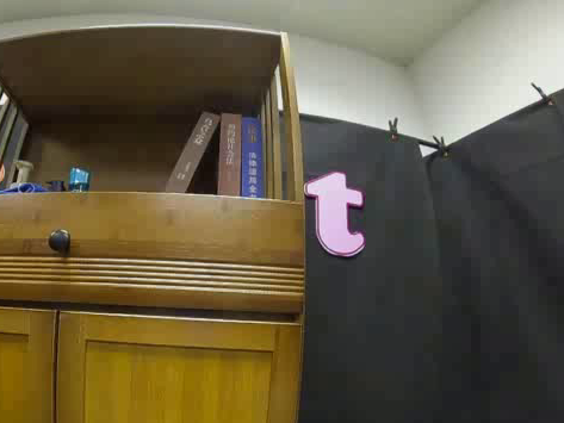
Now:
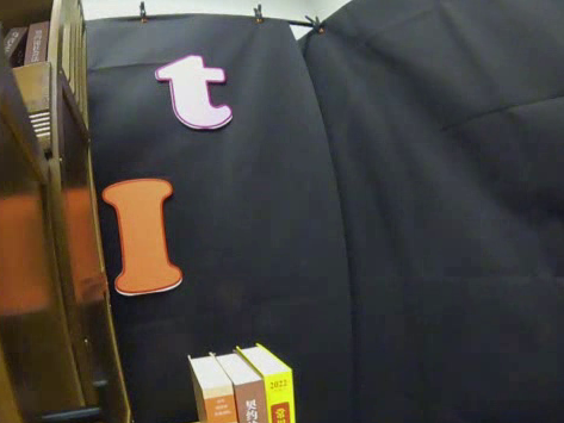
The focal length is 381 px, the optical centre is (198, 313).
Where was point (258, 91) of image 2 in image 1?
[388, 219]
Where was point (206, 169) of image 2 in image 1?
[335, 298]
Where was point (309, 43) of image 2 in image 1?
[431, 166]
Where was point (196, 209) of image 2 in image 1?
[322, 335]
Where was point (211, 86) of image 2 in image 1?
[350, 209]
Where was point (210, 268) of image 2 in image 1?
[327, 393]
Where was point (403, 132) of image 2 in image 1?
[511, 283]
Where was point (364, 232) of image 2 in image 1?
[458, 369]
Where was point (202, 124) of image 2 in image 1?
[338, 250]
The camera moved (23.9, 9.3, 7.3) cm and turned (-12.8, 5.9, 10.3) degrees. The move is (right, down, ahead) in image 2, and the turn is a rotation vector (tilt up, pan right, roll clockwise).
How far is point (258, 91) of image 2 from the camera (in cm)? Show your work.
Same point in image 1: (388, 219)
Lens distortion: too large to triangulate
Depth by eye ≈ 99.2 cm
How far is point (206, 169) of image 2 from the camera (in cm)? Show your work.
Same point in image 1: (335, 298)
Lens distortion: too large to triangulate
Depth by eye ≈ 98.8 cm
